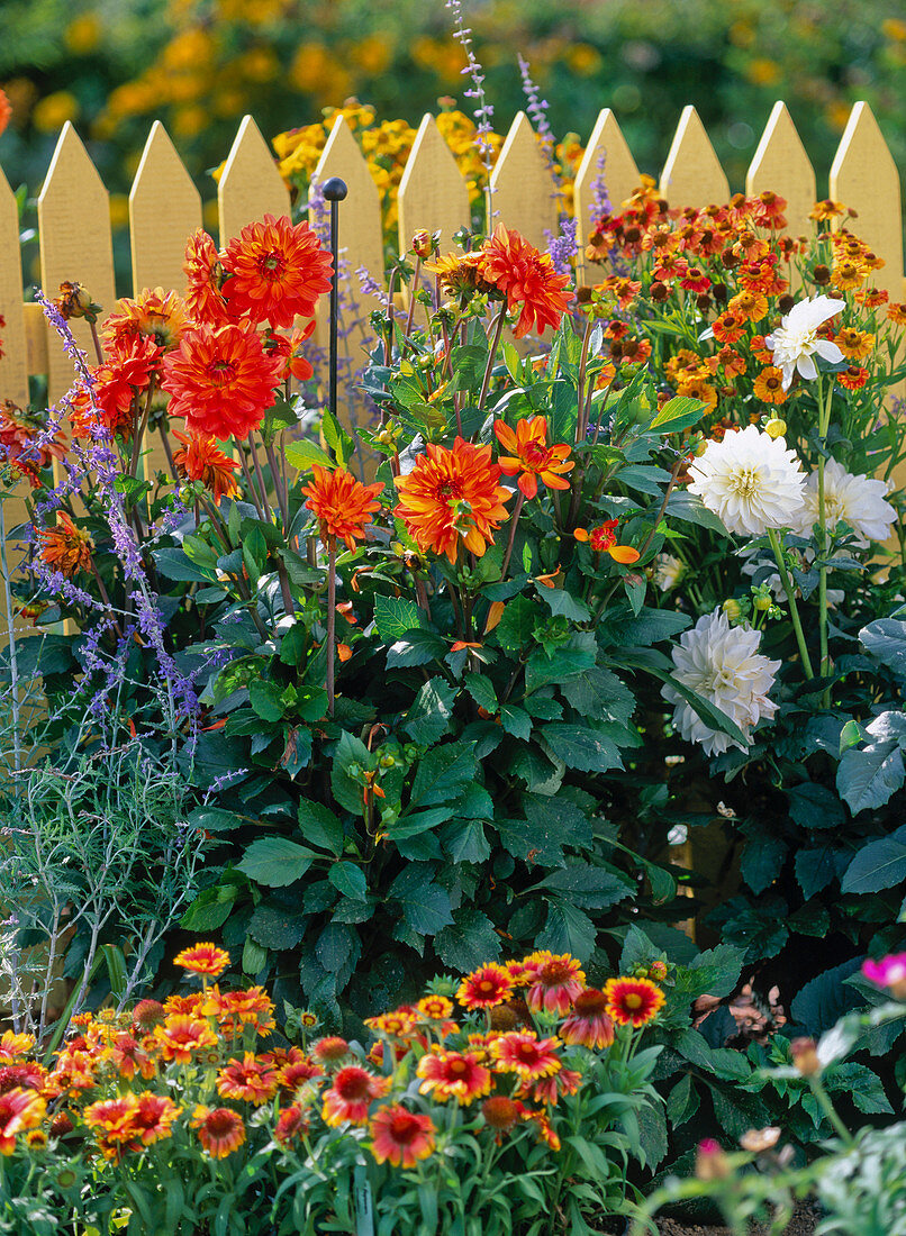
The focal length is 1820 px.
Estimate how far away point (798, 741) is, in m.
1.932
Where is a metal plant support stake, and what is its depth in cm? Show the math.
Pixel: (334, 200)
Edge pixels: (334, 416), (336, 175)
Size in pixels = √((336 − 334)² + (416 − 175)²) = 241 px
True size ≈ 24.2 cm
Depth = focal length × true size ÷ size in pixels = 1820 × 24.2 ÷ 241 = 182.8 cm
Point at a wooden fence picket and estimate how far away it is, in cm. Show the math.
Pixel: (73, 245)
Edge pixels: (59, 398), (69, 121)
Size in pixels = √((69 − 59)² + (398 − 121)²) = 277 px
True size ≈ 35.3 cm
Depth = focal length × true size ÷ size in pixels = 1820 × 35.3 ÷ 277 = 231.9 cm
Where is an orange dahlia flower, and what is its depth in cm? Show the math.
Pixel: (452, 498)
Edge pixels: (435, 553), (471, 444)
Size in pixels = √((471 − 435)² + (553 − 444)²) = 115 px
True size ≈ 10.2 cm
Depth = focal length × true size ÷ size in pixels = 1820 × 10.2 ÷ 115 = 161.4 cm
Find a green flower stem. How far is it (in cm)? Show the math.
Pixel: (823, 534)
Edge pixels: (818, 379), (826, 705)
Size in pixels = √((826 − 818)² + (705 − 379)²) = 326 px
True size ≈ 35.3 cm
Depth = focal length × true size ÷ size in pixels = 1820 × 35.3 ÷ 326 = 197.1 cm
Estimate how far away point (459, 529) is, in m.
1.629
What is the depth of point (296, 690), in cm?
175.1
